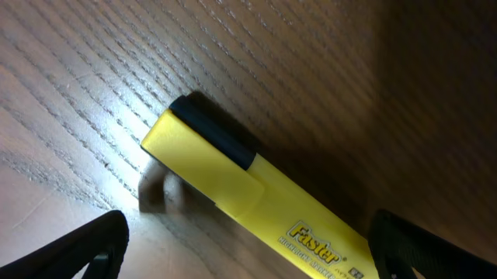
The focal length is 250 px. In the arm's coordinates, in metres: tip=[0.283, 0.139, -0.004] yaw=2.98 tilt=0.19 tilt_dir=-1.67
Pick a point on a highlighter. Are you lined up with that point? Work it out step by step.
Highlighter: pixel (256, 194)
Going straight down, the gripper lands at: (245, 230)
Gap right in the image ≈ 0.003 m
Gap up in the image ≈ 0.018 m
Image right, in the arm's axes = (cos(yaw), sin(yaw)) = (cos(2.98), sin(2.98)) = (-0.987, 0.161)
Image up, in the arm's axes = (-sin(yaw), cos(yaw)) = (-0.161, -0.987)
Move = gap right × image right + gap up × image up = 0.003 × (-0.987, 0.161) + 0.018 × (-0.161, -0.987) = (-0.006, -0.017) m
Target = tip + move = (0.283, 0.139) + (-0.006, -0.017) = (0.277, 0.122) m
Distance to move = √((-0.006)² + (-0.017)²) = 0.018 m
Lined up (within 0.02 m)? 0.018 < 0.02, so yes
